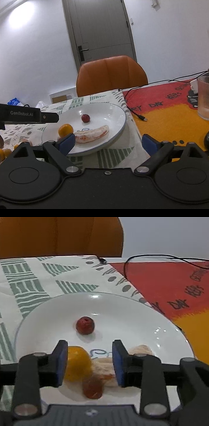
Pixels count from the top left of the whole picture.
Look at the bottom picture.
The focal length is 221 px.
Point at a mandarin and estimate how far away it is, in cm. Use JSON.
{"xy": [78, 362], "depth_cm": 21.3}
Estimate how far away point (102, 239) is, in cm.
79.1
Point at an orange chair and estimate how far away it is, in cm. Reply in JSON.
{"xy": [57, 219], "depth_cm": 74.1}
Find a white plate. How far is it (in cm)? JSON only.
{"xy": [123, 311], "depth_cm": 31.5}
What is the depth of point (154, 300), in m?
0.421
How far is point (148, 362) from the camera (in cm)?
9.4
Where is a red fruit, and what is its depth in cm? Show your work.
Position in the image: (85, 325)
Endpoints: (75, 326), (95, 326)
Size in the image = 95 - 75 = 20 px
Actual size ≈ 2.6 cm
Depth = focal length * actual size / size in the image = 221 * 2.6 / 20 = 28.7 cm
